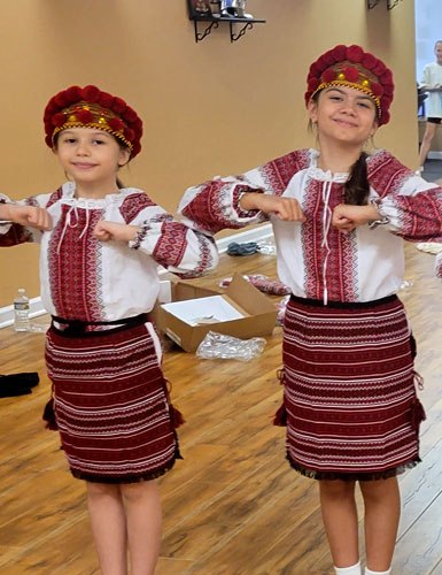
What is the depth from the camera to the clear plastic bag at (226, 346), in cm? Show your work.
Opposite edges: (199, 344), (262, 352)
Real span across the view: about 28.7 cm
Apparent span = sqrt((262 - 199)^2 + (352 - 344)^2) = 64 px
Focal length: about 1040 px
Depth = focal length * real span / apparent span = 1040 * 28.7 / 64 = 466.4 cm
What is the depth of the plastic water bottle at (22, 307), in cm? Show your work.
Opposite edges: (21, 288), (21, 331)
Real span across the view: about 22.3 cm
Apparent span = 331 - 288 = 43 px
Depth = focal length * real span / apparent span = 1040 * 22.3 / 43 = 539.3 cm
